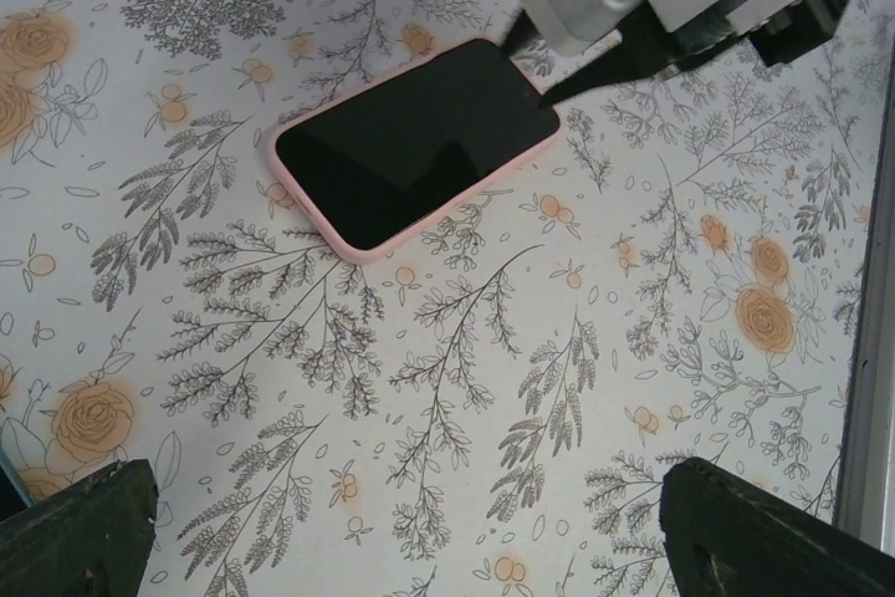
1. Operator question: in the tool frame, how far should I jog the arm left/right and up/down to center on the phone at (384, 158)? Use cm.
Left by 1.0 cm and up by 2.3 cm
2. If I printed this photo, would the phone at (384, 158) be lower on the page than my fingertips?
Nope
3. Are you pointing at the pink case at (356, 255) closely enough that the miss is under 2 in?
Yep
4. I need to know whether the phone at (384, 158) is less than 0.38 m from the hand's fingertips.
Yep
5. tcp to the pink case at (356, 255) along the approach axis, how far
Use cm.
15.2 cm
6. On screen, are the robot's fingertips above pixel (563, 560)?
Yep
